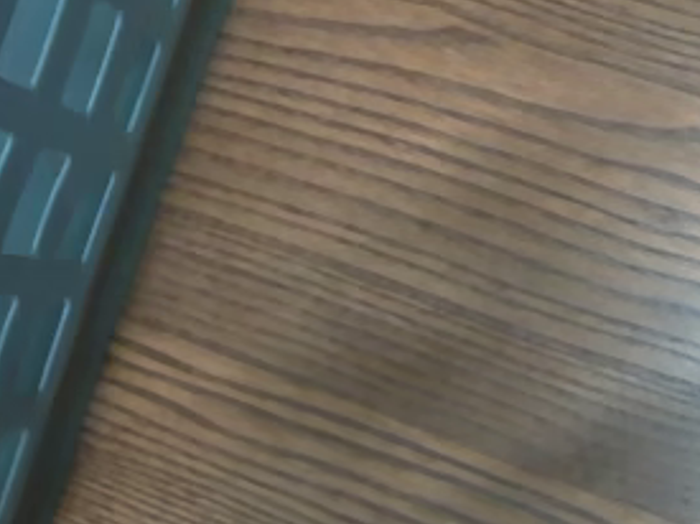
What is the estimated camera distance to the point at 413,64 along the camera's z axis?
0.267 m

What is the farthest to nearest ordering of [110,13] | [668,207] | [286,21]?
[286,21] → [668,207] → [110,13]

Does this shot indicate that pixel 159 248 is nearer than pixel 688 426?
No

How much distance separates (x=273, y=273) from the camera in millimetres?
274

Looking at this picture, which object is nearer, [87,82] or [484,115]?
[87,82]

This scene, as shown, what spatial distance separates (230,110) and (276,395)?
93mm

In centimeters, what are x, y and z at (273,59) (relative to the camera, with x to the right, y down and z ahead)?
(-2.3, -6.5, 28.2)

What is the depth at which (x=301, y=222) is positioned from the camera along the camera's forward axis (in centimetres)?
27.3

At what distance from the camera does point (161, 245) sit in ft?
0.940

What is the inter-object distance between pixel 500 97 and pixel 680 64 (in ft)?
0.185

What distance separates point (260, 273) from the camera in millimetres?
275

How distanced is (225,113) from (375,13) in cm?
5.8

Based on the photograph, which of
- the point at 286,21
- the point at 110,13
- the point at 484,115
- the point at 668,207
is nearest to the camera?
the point at 110,13

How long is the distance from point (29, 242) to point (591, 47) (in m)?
0.164

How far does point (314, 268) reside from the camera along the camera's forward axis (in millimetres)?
270

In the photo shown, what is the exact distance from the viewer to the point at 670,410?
0.230 m

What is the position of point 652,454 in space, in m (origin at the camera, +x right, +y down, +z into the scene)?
(0.089, 0.057, 0.230)

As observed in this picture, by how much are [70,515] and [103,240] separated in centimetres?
10.0

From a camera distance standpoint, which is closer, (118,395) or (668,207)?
(668,207)

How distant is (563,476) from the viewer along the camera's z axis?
0.238m

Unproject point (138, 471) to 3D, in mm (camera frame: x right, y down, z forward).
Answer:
(-66, 68, 281)

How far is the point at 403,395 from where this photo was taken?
0.840 ft

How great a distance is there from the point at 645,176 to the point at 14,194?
0.166m
